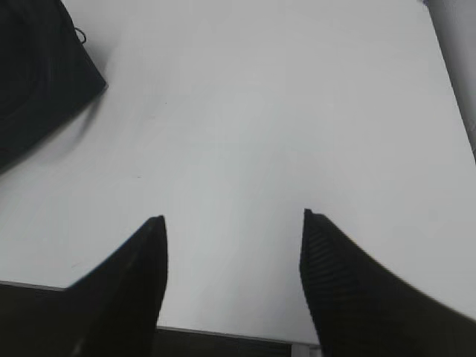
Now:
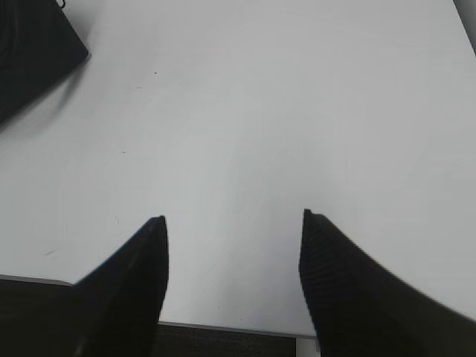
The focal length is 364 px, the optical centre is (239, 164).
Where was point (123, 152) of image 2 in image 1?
[138, 176]
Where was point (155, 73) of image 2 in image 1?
[166, 102]
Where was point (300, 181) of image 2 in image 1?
[294, 203]
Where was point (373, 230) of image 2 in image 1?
hidden
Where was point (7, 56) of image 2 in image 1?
[37, 92]
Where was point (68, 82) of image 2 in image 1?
[87, 111]
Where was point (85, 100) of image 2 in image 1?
[103, 128]
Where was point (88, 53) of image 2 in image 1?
[106, 84]
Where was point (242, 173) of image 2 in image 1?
[243, 196]
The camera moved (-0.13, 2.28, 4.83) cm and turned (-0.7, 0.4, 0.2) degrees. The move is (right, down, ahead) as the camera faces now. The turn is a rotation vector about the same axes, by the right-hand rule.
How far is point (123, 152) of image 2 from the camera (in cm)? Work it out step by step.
Match in image 1: (138, 176)
Lens distortion: small
With the camera's turn undone = (138, 176) rotated by (0.7, -0.4, -0.2) degrees = (135, 172)
Parallax in y = 172 - 152 = 20 px
Pixels from centre = 172 - 164 = 8 px
Depth = (focal length × move down - pixels from centre × move ahead) / parallax = (364 × 2.28 - 8 × 4.83) / 20 = (829.92 - 38.64) / 20 = 791.28 / 20 = 39.6 cm
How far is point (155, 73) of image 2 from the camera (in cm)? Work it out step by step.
Match in image 1: (166, 102)
Lens distortion: small
With the camera's turn undone = (166, 102) rotated by (0.7, -0.4, -0.2) degrees = (163, 98)
Parallax in y = 98 - 73 = 25 px
Pixels from centre = 98 - 164 = -66 px
Depth = (focal length × move down - pixels from centre × move ahead) / parallax = (364 × 2.28 - (-66) × 4.83) / 25 = (829.92 - (-318.78)) / 25 = 1148.7 / 25 = 45.9 cm
